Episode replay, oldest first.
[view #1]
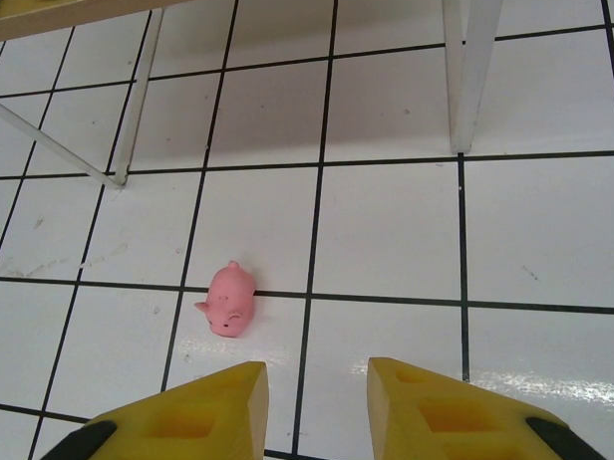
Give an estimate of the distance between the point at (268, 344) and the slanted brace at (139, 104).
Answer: 10.2 inches.
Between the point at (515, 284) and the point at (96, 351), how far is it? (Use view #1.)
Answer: 11.9 inches.
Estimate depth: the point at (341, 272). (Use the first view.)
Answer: 10.6 inches.
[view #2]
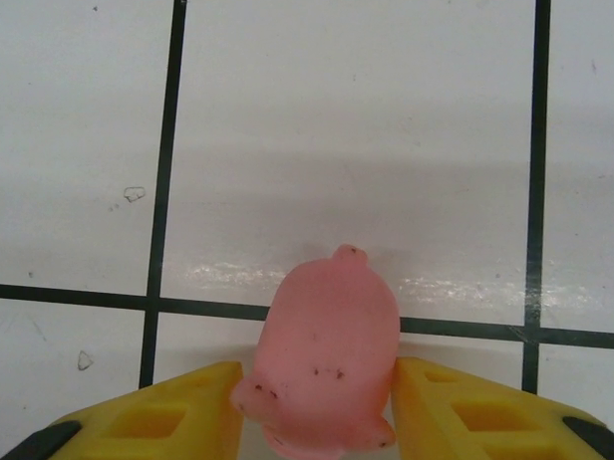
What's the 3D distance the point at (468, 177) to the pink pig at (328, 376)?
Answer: 2.5 inches.
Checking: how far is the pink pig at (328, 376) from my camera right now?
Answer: 3.0 inches.
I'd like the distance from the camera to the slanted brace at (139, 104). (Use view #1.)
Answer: 14.6 inches.
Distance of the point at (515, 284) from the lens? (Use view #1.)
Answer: 9.4 inches.
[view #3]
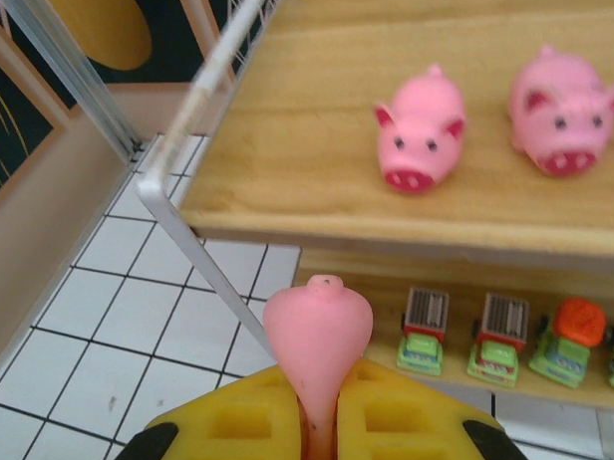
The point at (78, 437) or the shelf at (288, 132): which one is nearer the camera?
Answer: The shelf at (288, 132).
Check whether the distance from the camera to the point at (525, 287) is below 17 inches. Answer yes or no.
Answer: Yes.
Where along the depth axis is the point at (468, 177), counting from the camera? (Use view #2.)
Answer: 4.1 inches.
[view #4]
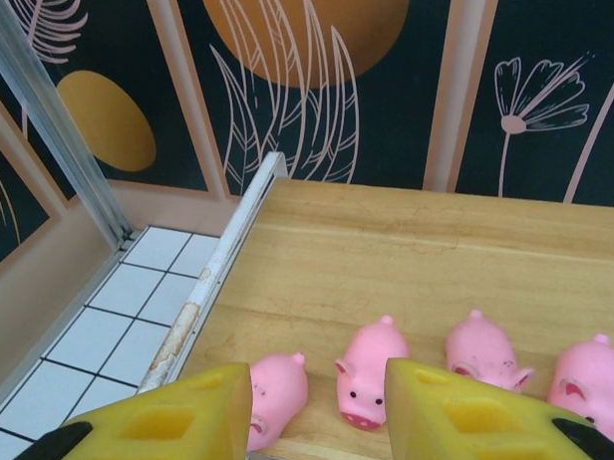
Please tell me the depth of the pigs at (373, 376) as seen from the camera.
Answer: 6.6 inches.
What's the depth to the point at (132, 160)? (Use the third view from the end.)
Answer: 4.4 inches.
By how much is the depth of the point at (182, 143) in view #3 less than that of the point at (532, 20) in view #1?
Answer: 5.3 inches.
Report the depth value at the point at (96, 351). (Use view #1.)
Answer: 11.8 inches.
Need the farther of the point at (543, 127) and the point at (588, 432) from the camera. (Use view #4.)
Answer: The point at (543, 127).
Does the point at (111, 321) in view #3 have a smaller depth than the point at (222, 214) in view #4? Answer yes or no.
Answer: Yes.
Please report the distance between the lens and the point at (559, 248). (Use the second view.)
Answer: 3.9 inches.
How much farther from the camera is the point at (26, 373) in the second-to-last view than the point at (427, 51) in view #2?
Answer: 15.9 inches.
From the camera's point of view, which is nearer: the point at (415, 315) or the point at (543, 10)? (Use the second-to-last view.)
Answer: The point at (543, 10).
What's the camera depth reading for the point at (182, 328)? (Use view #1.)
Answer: 11.3 inches.
